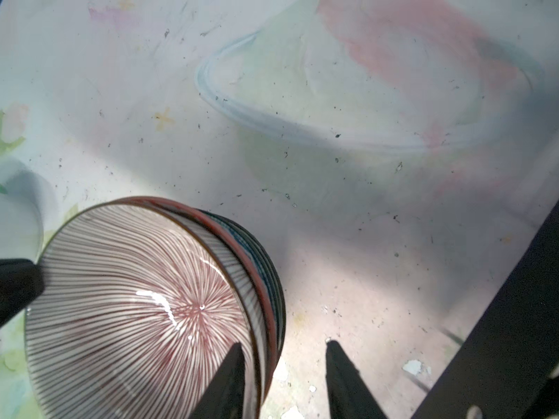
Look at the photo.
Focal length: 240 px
(1) As seen in the photo, which lies farther from the camera: the surface at column 160, row 265 or the surface at column 506, row 65?
Solution: surface at column 506, row 65
(2) Find the depth of the surface at column 548, row 328. [inches] Leave out the unit.
Solution: 3.8
(3) Quick one: depth of the surface at column 450, row 163 (inches)? Leave out the unit.
Solution: 7.0
